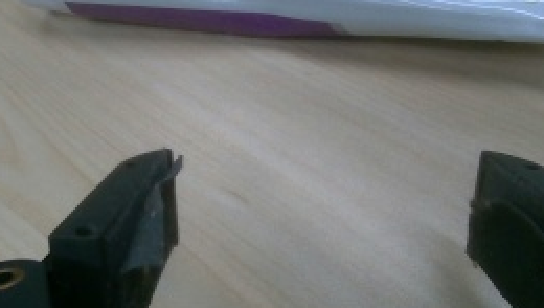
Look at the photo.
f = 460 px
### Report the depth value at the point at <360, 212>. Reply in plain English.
Estimated at 0.130m.

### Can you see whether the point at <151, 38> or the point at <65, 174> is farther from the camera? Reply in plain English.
The point at <151, 38>.

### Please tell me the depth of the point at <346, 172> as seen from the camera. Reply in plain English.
Somewhere near 0.136m.

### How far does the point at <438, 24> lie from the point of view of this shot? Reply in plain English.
Close to 0.138m.

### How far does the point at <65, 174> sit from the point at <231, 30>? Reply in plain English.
Best guess: 0.075m.

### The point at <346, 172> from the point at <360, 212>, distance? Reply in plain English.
Roughly 0.013m.

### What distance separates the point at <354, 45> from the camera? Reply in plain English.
Around 0.158m.

